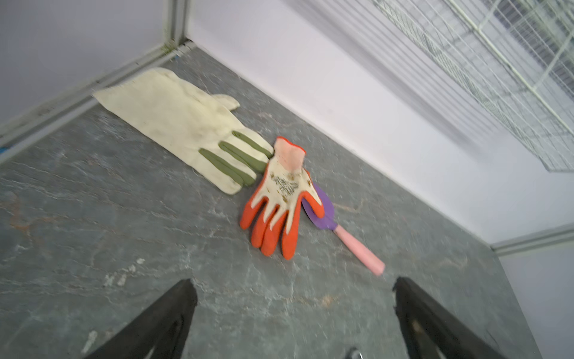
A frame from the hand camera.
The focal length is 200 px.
The TCP must translate sideways to align with the pink handle, by 0.135 metres right.
Counting only the direction the gripper points, the pink handle is ahead of the jaw tips by 0.196 metres.
